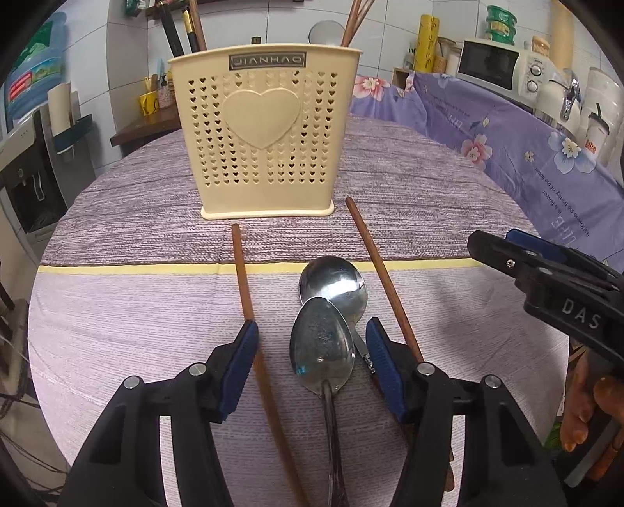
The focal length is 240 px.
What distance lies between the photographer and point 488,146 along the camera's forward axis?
551 mm

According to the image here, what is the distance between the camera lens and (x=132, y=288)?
0.154 metres

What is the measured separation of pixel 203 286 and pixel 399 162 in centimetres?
33.3

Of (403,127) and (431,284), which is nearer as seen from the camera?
(431,284)

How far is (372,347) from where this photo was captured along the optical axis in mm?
108

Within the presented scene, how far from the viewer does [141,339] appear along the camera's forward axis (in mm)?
127

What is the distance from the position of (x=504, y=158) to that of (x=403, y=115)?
390 millimetres

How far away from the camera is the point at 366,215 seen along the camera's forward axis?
0.766ft

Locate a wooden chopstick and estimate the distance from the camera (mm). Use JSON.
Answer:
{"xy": [244, 276], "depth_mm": 168}

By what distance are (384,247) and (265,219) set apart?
111 mm

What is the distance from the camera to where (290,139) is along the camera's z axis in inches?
6.63

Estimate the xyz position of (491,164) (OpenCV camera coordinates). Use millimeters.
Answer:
(561, -306, 551)

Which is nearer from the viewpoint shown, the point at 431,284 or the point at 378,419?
the point at 378,419

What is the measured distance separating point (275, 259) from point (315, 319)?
71mm

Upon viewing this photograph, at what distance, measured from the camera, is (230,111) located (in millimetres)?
142

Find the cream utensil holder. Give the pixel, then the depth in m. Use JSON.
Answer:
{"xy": [265, 135], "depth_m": 0.162}

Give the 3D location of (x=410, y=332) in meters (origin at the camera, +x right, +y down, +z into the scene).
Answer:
(0.067, 0.048, 0.148)

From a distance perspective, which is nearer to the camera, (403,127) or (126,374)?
(126,374)

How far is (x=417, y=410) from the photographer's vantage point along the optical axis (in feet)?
0.198
